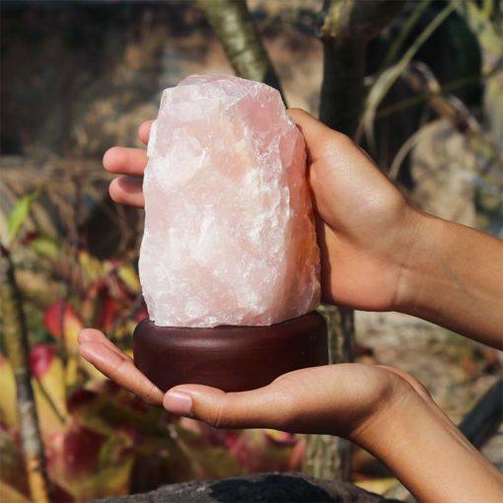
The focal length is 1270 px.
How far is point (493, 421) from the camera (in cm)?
85.4
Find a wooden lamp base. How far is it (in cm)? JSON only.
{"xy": [228, 353], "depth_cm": 65.6}
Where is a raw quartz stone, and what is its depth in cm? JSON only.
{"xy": [226, 209], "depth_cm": 67.5}
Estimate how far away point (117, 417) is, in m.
0.88
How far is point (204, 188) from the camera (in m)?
0.68
